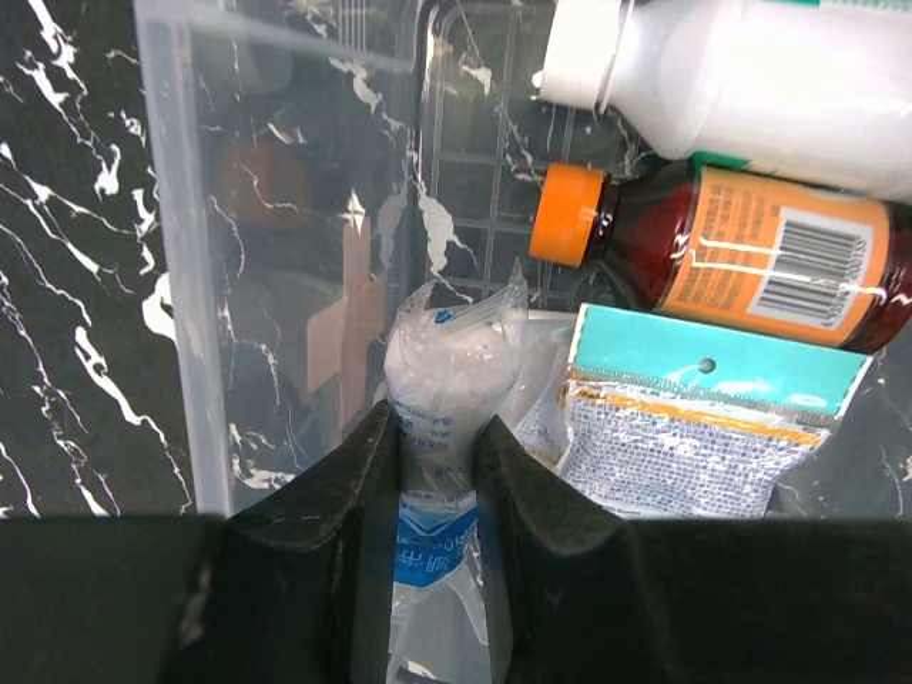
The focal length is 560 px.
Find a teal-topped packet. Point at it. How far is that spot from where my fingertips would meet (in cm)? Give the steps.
Where the fingertips would meet: at (438, 417), depth ≈ 14.9 cm
Teal-topped packet: at (698, 413), depth ≈ 16.4 cm
Forward = object depth - fingertip depth = 16.4 - 14.9 = 1.5 cm
Right of the fingertips ≈ 7.7 cm
Down from the fingertips ≈ 0.1 cm
Distance = √(forward² + right² + down²) = √(1.5² + 7.7² + 0.1²) = 7.8 cm
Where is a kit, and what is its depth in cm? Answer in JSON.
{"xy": [171, 257], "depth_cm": 8.8}
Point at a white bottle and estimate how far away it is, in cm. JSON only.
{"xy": [741, 71], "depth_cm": 12.9}
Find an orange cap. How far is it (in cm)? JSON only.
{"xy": [566, 215], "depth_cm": 15.7}
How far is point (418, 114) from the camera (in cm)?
19.0
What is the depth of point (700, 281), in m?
0.15
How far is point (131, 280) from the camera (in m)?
0.24
